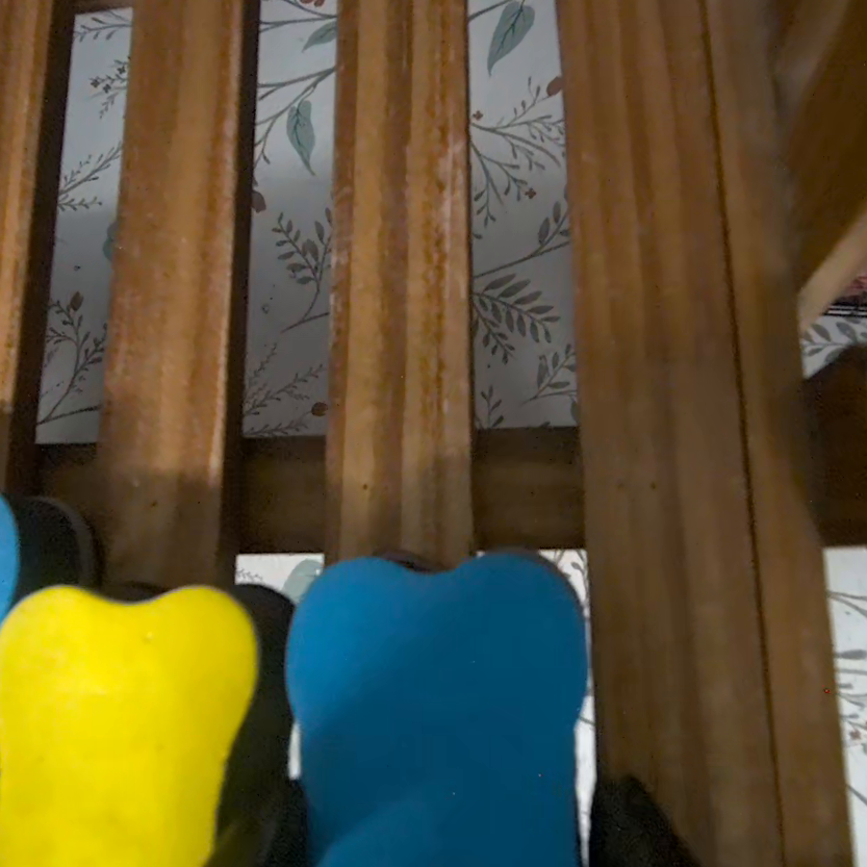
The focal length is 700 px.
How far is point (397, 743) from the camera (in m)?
0.09
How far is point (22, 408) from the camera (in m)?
0.13
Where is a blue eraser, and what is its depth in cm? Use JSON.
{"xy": [443, 668], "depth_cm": 8.7}
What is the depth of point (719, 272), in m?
0.11
